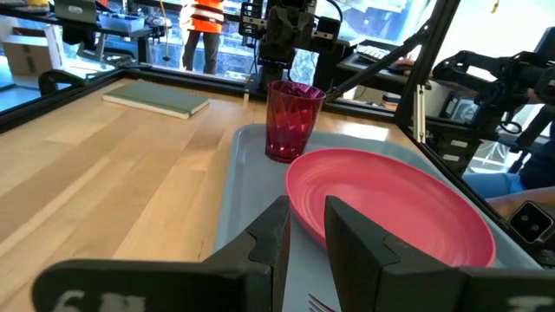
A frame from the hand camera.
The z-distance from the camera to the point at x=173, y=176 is 0.39 metres.
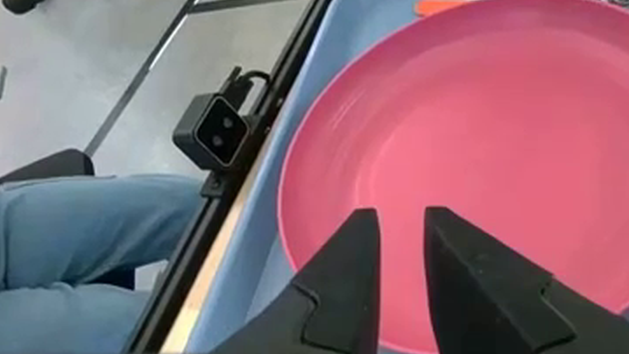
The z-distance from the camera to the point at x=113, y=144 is 2.27 metres.
